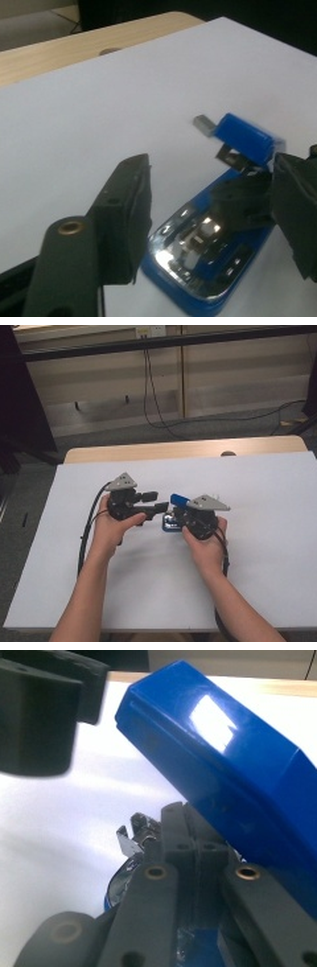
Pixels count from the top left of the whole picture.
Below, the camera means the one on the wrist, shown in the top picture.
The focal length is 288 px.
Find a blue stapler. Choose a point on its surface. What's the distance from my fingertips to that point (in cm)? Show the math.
Where the fingertips would meet: at (208, 177), depth ≈ 11.4 cm
Blue stapler: at (214, 254), depth ≈ 15.8 cm
Forward = object depth − fingertip depth = 15.8 − 11.4 = 4.4 cm
Right of the fingertips ≈ 0.7 cm
Down from the fingertips ≈ 4.5 cm
Distance = √(forward² + right² + down²) = √(4.4² + 0.7² + 4.5²) = 6.3 cm
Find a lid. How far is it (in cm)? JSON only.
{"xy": [243, 138], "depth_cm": 14.9}
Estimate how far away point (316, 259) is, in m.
0.072
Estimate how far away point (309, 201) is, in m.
0.074
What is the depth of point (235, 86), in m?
0.353
